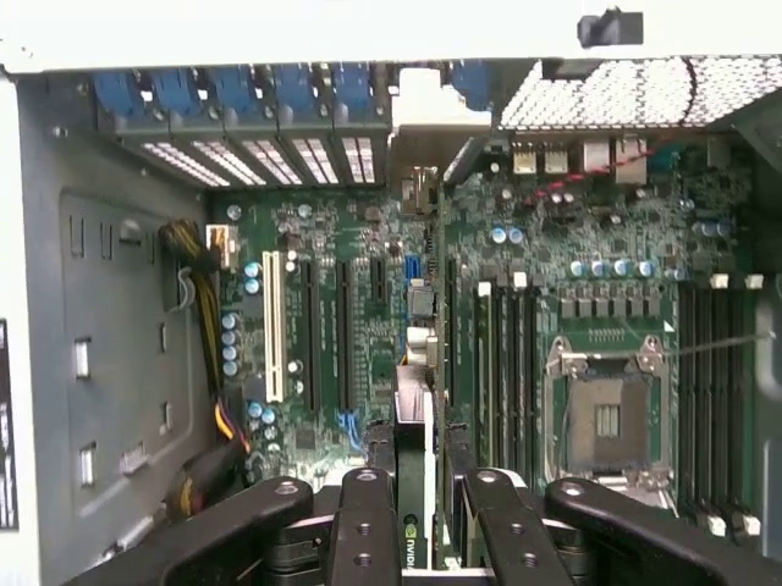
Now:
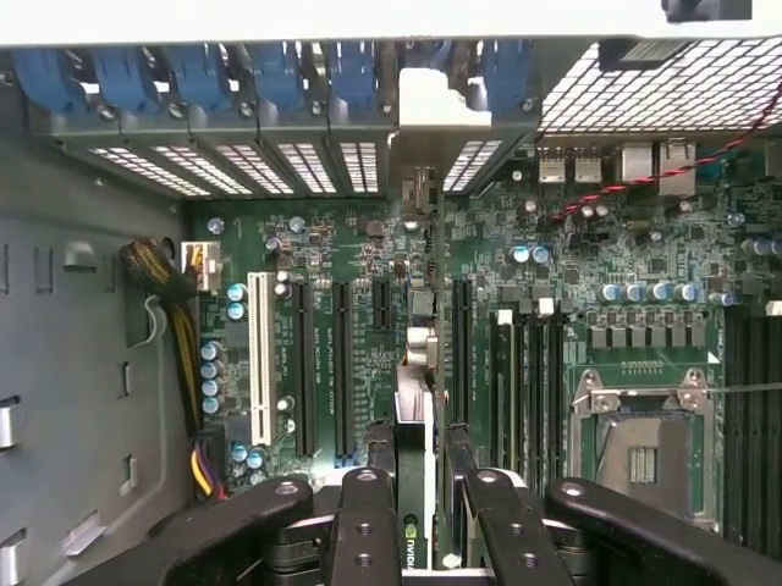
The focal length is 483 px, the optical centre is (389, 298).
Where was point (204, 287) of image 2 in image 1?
[226, 264]
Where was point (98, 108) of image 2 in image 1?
[152, 111]
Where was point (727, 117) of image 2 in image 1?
[668, 117]
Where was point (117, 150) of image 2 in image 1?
[163, 145]
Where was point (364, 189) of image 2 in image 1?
[363, 180]
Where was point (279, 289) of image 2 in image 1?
[289, 267]
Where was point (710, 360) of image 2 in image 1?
[666, 329]
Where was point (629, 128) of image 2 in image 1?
[588, 126]
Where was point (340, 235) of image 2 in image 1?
[342, 220]
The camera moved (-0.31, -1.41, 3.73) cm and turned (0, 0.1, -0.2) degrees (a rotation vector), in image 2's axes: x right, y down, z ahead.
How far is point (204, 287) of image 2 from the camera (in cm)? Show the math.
Match in image 1: (226, 264)
Lens distortion: small
Without the rotation = (226, 264) rotated by (0, -0.1, 0.2) degrees = (225, 263)
Parallax in y = 263 - 287 = -24 px
Pixels from centre = 263 - 298 = -35 px
Depth = (focal length * move down - pixels from centre * move ahead) / parallax = (483 * (-1.41) - (-35) * 3.73) / (-24) = (-681.03 - (-130.55)) / (-24) = -550.48 / (-24) = 22.9 cm
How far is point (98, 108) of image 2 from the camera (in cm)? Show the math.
Match in image 1: (152, 111)
Lens distortion: small
Without the rotation = (152, 111) rotated by (0, -0.1, 0.2) degrees = (152, 110)
Parallax in x = 152 - 98 = 54 px
Pixels from centre = 152 - 389 = -237 px
Depth = (focal length * move right - pixels from centre * move ahead) / parallax = (483 * (-0.31) - (-237) * 3.73) / 54 = (-149.73 - (-884.01)) / 54 = 734.28 / 54 = 13.6 cm
